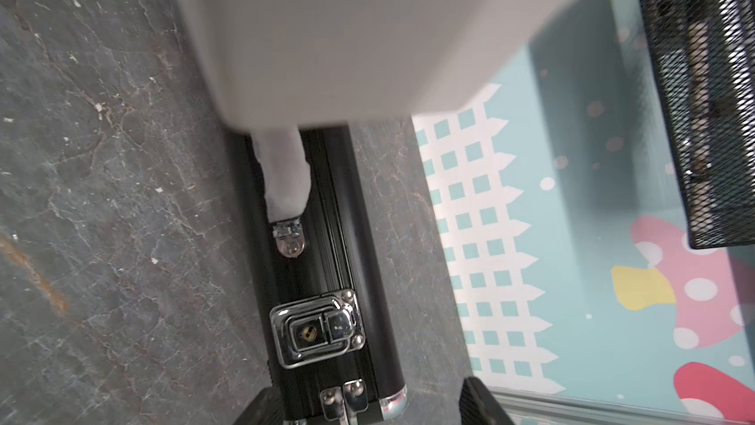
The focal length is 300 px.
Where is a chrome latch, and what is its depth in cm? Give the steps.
Location: (317, 327)
Edge pixels: (274, 339), (360, 318)
Span in pixels = sqrt((360 - 274)^2 + (339 - 318)^2) = 89 px
Actual span ≈ 4.2 cm
Distance from the camera = focal length * actual span / span in pixels = 300 * 4.2 / 89 = 14.2 cm
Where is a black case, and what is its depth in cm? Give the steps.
Location: (334, 265)
Edge pixels: (254, 288), (377, 260)
Span in pixels = sqrt((377 - 254)^2 + (288 - 260)^2) = 126 px
Actual span ≈ 6.2 cm
Distance from the camera = focal length * actual span / span in pixels = 300 * 6.2 / 126 = 14.8 cm
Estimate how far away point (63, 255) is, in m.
0.193
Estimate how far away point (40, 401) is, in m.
0.177
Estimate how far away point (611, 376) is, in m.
0.526
